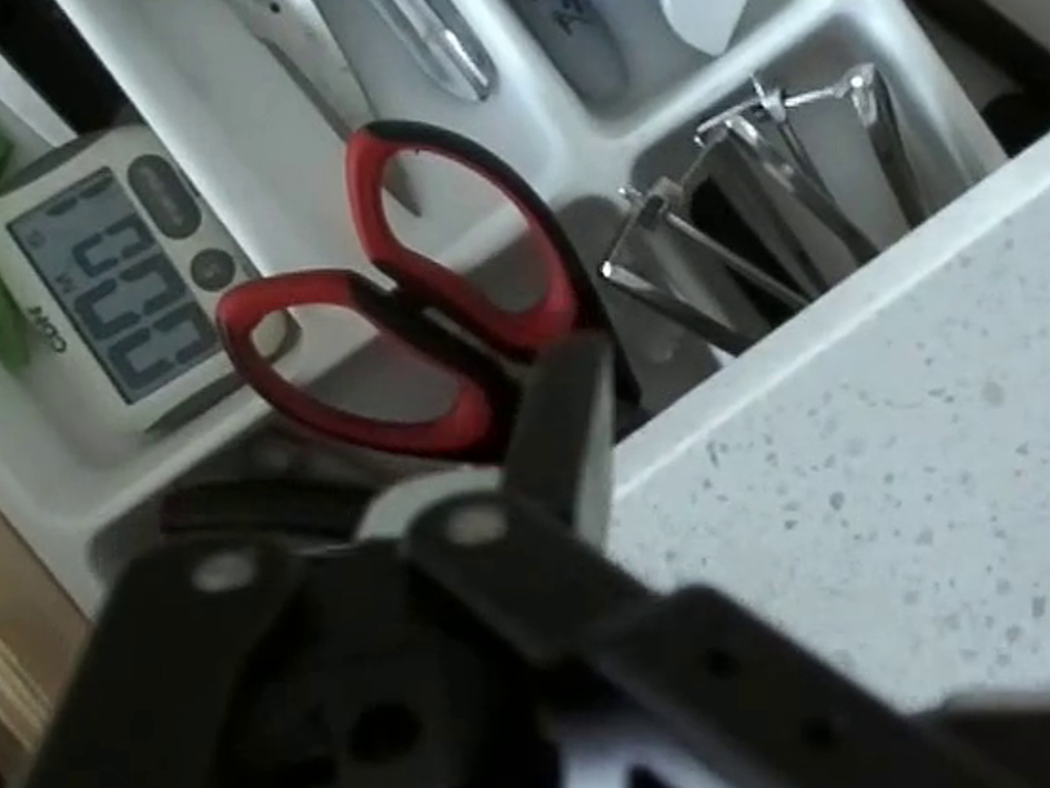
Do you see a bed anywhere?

No

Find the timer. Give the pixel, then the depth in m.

(107,278), 0.410 metres

